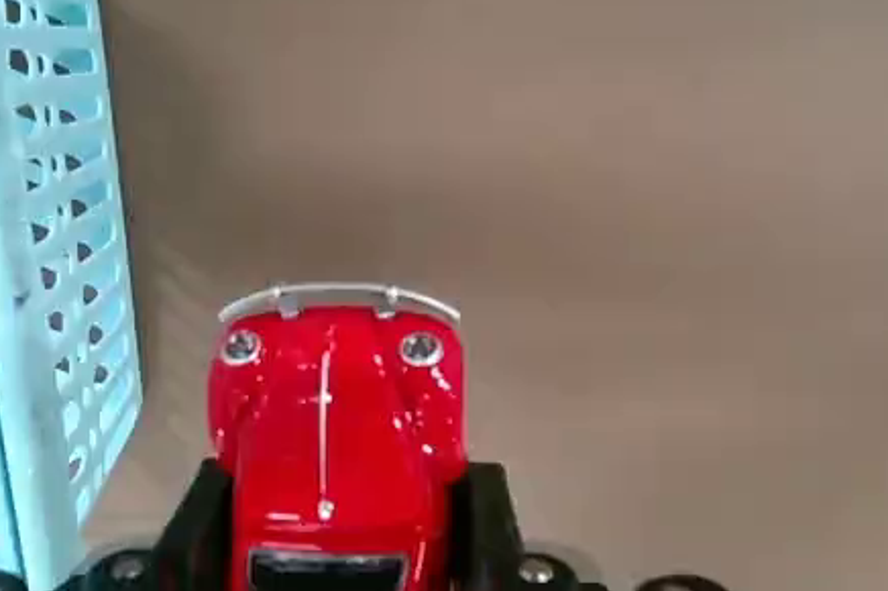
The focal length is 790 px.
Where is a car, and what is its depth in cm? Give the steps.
Pixel: (337, 449)
Opposite edges: (231, 503), (451, 503)
Span in the image = 451 - 231 = 220 px
True span ~ 3.6 cm
Depth = focal length * true span / span in the image = 790 * 3.6 / 220 = 12.9 cm
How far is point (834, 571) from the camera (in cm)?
43.9
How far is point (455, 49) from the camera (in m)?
0.373
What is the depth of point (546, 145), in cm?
38.4
